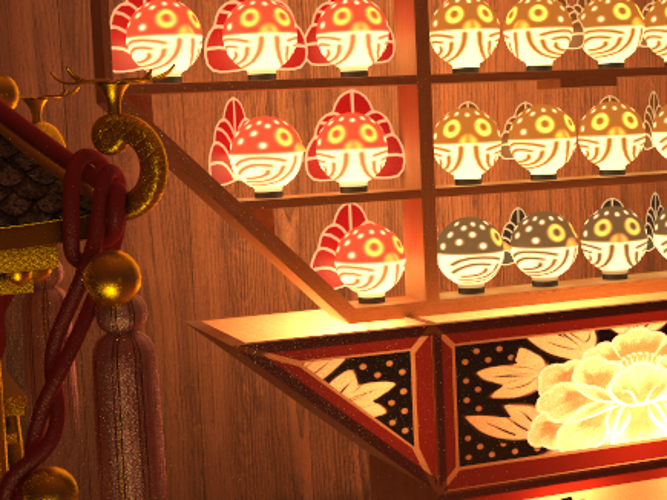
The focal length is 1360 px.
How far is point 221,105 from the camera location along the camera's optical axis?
3.12m

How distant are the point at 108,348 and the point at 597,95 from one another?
2.41 m

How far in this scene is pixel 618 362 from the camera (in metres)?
2.66

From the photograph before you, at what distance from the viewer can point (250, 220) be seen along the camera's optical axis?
2.51 m

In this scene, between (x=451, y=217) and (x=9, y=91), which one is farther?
(x=451, y=217)

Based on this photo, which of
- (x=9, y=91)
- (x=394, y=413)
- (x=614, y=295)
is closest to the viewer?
(x=9, y=91)

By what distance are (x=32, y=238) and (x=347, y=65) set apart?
139cm

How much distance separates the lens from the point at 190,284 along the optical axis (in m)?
3.13

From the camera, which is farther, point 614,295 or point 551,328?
point 614,295

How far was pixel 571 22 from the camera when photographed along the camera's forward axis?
2.73 metres

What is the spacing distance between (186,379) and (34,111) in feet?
4.85

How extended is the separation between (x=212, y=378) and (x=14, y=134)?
1889mm

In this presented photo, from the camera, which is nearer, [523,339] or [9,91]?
[9,91]

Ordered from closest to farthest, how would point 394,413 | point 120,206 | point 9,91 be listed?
1. point 120,206
2. point 9,91
3. point 394,413

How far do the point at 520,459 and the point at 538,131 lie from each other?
0.65 m

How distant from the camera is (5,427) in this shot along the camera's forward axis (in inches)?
54.3

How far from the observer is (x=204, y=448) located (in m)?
3.17

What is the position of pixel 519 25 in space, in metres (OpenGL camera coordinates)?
(0.37, 0.45, -2.69)

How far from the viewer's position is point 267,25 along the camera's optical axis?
248 centimetres

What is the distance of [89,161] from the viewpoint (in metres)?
1.29

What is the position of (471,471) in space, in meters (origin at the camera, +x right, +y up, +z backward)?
(0.26, -0.42, -2.57)

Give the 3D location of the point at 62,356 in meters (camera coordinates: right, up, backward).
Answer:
(-0.26, -0.10, -1.28)

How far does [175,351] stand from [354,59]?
911 millimetres
